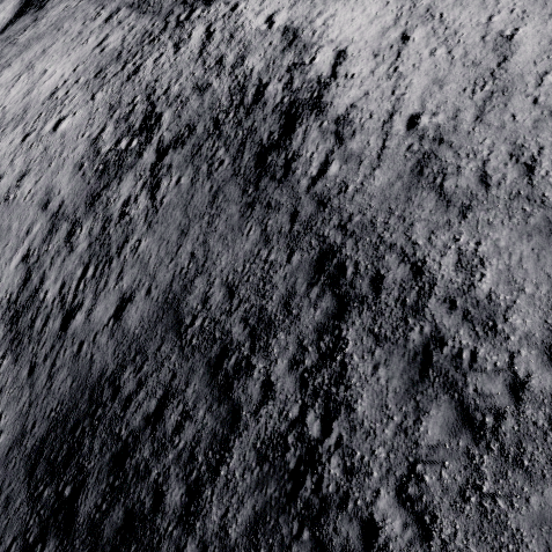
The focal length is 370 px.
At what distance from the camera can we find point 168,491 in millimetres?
9739

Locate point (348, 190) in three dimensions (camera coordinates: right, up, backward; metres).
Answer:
(2.41, 2.72, -12.08)

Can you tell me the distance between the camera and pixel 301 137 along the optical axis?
14.8m

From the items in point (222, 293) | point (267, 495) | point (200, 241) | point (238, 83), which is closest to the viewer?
point (267, 495)

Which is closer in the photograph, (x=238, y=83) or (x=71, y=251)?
(x=71, y=251)

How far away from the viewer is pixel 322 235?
1159 centimetres

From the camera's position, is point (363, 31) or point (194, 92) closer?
point (363, 31)

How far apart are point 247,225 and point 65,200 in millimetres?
12493

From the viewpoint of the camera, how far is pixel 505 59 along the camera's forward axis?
491 inches

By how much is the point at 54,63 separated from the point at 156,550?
39807mm

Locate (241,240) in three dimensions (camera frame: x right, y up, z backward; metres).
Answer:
(-1.15, 1.20, -13.24)

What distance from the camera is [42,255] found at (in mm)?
19223

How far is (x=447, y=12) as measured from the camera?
613 inches

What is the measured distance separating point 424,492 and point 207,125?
17.3 meters

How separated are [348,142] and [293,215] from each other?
3429 mm

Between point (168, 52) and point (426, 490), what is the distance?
92.9ft

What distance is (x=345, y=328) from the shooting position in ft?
31.3

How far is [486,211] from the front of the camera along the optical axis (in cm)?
945

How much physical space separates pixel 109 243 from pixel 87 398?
6872 millimetres

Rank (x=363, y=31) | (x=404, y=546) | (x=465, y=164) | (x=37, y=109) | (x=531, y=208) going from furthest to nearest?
1. (x=37, y=109)
2. (x=363, y=31)
3. (x=465, y=164)
4. (x=531, y=208)
5. (x=404, y=546)

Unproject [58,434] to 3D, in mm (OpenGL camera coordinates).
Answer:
(-7414, -5506, -13031)

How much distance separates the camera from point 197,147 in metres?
17.8

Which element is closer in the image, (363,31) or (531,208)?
(531,208)
